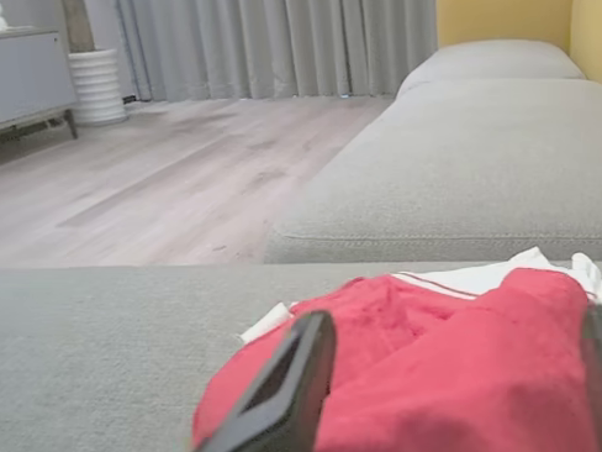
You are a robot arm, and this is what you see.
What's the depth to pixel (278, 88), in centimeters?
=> 399.5 centimeters
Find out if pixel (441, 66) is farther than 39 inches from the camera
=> Yes
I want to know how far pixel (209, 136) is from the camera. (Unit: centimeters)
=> 303.7 centimeters
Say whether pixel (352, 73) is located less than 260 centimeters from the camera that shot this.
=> No
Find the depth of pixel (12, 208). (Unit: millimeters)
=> 2216 millimeters
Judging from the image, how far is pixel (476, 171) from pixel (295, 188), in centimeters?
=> 137.8 centimeters
